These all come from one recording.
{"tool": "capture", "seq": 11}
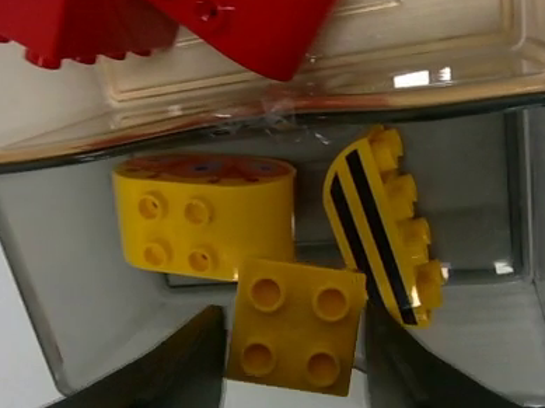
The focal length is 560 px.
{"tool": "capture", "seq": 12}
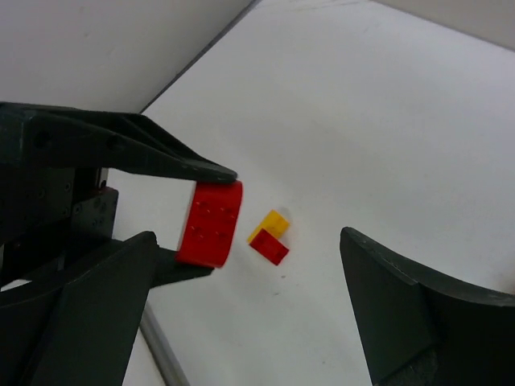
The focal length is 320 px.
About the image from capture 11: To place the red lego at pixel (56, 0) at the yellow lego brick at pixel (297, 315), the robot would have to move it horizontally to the right in the image.
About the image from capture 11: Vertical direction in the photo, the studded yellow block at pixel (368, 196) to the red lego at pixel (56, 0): up.
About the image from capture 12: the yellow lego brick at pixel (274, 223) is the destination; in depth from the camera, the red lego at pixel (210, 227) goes farther
